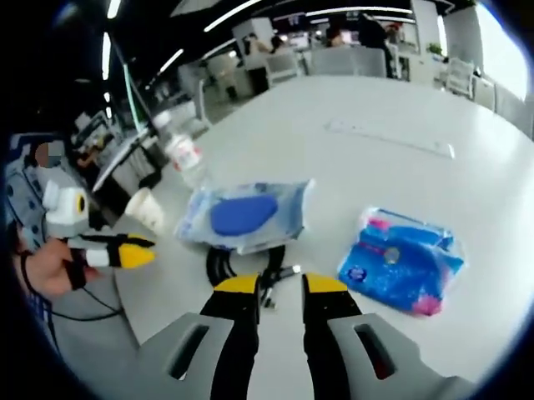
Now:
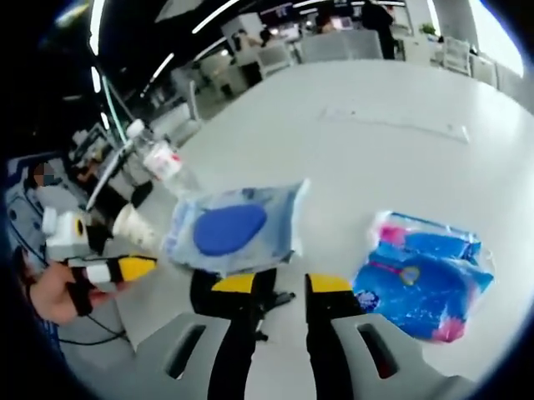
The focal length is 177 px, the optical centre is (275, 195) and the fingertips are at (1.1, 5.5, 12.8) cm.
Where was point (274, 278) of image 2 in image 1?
[283, 254]
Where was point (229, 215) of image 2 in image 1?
[244, 204]
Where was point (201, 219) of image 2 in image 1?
[217, 206]
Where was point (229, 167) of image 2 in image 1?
[242, 164]
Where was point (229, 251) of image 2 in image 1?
[244, 231]
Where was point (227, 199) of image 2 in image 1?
[241, 191]
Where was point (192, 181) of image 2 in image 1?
[207, 173]
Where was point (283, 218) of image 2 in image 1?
[292, 208]
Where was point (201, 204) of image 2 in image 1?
[217, 194]
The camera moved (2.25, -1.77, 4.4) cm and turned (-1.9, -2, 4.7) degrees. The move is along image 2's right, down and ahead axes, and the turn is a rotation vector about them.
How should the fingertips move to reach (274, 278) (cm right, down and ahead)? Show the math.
Same point in image 1: (283, 254)
Lens distortion: too large to triangulate
Estimated depth ≈ 15.0 cm
Right of the camera ≈ -0.1 cm
Down from the camera ≈ 7.7 cm
Offset = (right, down, depth) - fingertips = (-0.1, 7.7, 15.0) - (1.1, 5.5, 12.8) = (-1.2, 2.2, 2.2) cm
If I closed now, would that point be between the fingertips? no
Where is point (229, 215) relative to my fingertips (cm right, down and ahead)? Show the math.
Same point in image 1: (244, 204)
Lens distortion: small
Without the rotation = (244, 204) rotated by (1.9, 2, -4.7) degrees = (251, 200)
Parallax in x = 251 - 229 = 22 px
Pixels from centre = 251 - 275 = -24 px
Depth = (focal length × move right - pixels from centre × move ahead) / parallax = (177 × 2.25 - (-24) × 4.4) / 22 = (398.25 - (-105.6)) / 22 = 503.85 / 22 = 22.9 cm
Right of the camera ≈ -6.1 cm
Down from the camera ≈ 2.7 cm
Offset = (right, down, depth) - fingertips = (-6.1, 2.7, 22.9) - (1.1, 5.5, 12.8) = (-7.2, -2.8, 10.1) cm
If I closed now, would that point be between the fingertips? no
